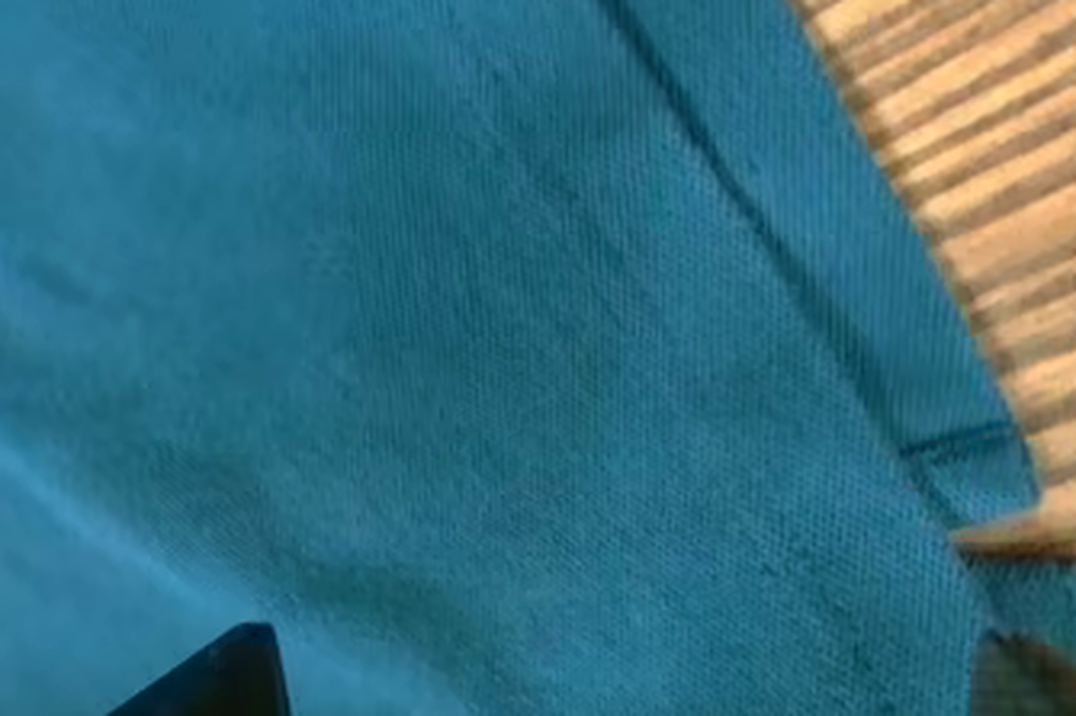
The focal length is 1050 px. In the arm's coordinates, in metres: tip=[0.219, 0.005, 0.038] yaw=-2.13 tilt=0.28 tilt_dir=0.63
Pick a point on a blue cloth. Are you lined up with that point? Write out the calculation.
Blue cloth: pixel (281, 252)
Going straight down, the gripper lands at: (743, 454)
Gap right in the picture ≈ -0.068 m
Gap up in the picture ≈ 0.021 m
Picture right, in the arm's axes = (cos(yaw), sin(yaw)) = (cos(-2.13), sin(-2.13)) = (-0.531, -0.848)
Picture up, in the arm's axes = (-sin(yaw), cos(yaw)) = (0.848, -0.531)
Move = gap right · picture right + gap up · picture up = -0.068 · (-0.531, -0.848) + 0.021 · (0.848, -0.531) = (0.054, 0.047) m
New position = tip + move = (0.219, 0.005) + (0.054, 0.047) = (0.273, 0.052) m
Length of the move = √(0.054² + 0.047²) = 0.072 m
Lined up (within 0.02 m)? 0.072 ≥ 0.02, so no
